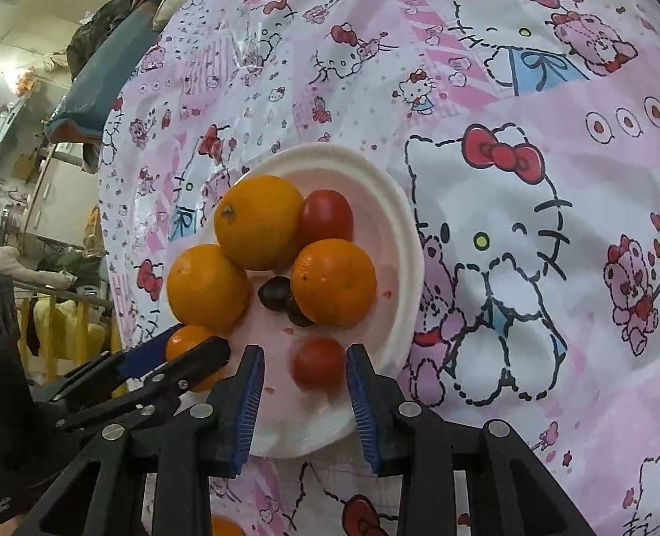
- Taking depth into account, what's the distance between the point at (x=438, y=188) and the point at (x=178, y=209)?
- Approximately 24.9 centimeters
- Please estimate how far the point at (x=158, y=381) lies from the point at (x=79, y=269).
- Approximately 230.2 centimeters
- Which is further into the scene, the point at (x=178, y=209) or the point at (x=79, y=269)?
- The point at (x=79, y=269)
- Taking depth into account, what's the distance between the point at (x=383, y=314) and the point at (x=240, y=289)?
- Approximately 9.9 centimeters
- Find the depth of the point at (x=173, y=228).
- Approximately 27.8 centimeters
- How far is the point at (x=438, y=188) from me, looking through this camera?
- Approximately 13.8 centimeters
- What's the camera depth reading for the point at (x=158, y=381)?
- Approximately 12.1 centimeters
